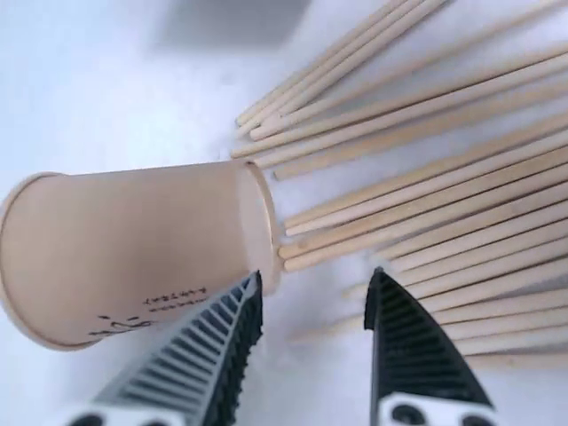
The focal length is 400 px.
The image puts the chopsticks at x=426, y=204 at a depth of 0.153 meters.
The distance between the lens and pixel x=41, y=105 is 0.279 meters.
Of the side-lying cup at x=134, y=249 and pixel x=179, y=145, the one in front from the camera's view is the side-lying cup at x=134, y=249.
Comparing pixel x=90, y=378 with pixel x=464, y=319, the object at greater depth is pixel x=90, y=378.
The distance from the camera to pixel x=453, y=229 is 0.150 meters.
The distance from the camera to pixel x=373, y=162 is 0.168 meters.
